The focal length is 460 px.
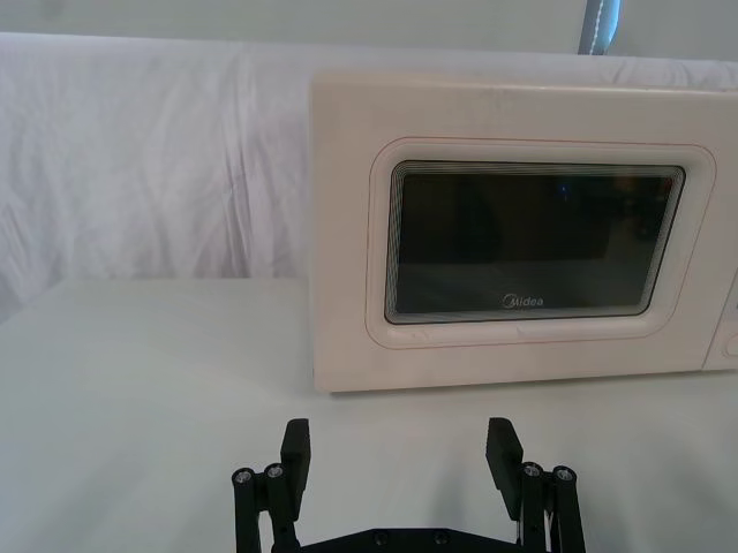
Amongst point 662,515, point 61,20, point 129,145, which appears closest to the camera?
point 662,515

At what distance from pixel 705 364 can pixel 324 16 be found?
0.774 m

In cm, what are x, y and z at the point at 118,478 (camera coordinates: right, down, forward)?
(-17.4, 13.8, 31.0)

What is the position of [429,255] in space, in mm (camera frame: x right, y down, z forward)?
(42, -16, 340)

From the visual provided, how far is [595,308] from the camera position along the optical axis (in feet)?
1.256

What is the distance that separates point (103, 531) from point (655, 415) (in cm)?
41.3

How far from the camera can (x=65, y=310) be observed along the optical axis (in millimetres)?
529

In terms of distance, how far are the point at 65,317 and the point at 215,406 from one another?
262mm

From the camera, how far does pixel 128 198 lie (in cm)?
64.3

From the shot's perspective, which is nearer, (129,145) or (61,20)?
(129,145)

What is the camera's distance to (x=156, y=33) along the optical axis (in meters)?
0.768

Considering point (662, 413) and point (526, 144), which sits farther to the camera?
point (662, 413)

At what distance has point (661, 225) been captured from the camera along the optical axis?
361 mm

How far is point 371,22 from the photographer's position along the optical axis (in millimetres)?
818

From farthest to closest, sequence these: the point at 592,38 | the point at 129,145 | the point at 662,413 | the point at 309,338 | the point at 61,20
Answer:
the point at 592,38, the point at 61,20, the point at 129,145, the point at 309,338, the point at 662,413

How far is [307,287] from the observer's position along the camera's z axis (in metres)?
0.612

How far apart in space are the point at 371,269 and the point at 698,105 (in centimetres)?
25.7

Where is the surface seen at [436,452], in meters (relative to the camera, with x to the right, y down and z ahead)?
(0.047, 0.129, 0.335)

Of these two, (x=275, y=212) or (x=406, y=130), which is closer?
(x=406, y=130)

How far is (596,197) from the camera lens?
13.48 inches

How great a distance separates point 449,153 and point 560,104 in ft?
0.267

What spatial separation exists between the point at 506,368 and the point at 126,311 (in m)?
0.432

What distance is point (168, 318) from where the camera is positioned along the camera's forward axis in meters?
0.521
